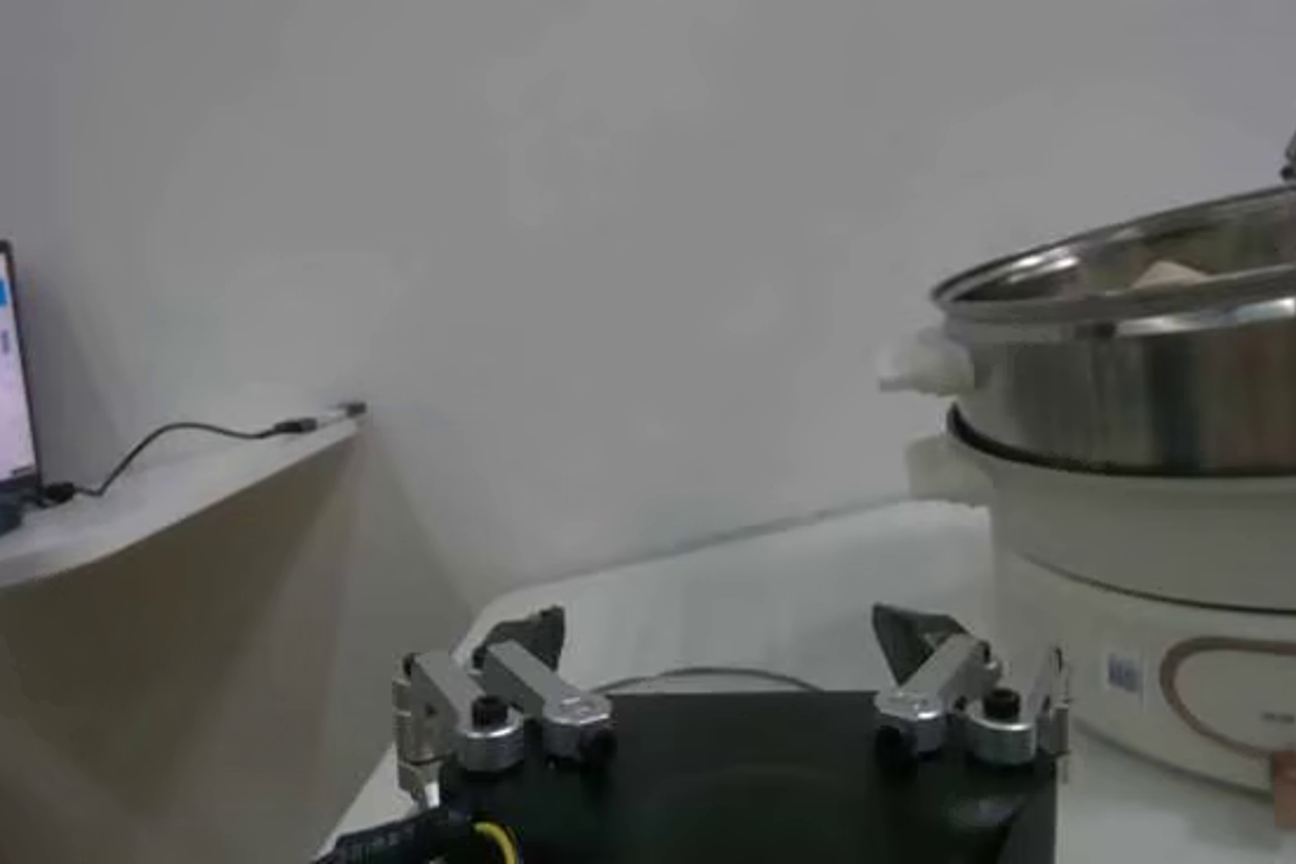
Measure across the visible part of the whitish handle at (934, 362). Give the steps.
True size ≈ 4.7 cm
Endpoints: (879, 362), (970, 362)
Size in pixels = 970 - 879 = 91 px
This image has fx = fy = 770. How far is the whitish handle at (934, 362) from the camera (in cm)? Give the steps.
Distance = focal length * true size / size in pixels = 770 * 4.7 / 91 = 39.8 cm
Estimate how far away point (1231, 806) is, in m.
0.318
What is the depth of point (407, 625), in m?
0.804
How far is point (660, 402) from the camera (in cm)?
73.0
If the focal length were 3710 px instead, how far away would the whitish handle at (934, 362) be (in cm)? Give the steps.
Distance = focal length * true size / size in pixels = 3710 * 4.7 / 91 = 191.6 cm
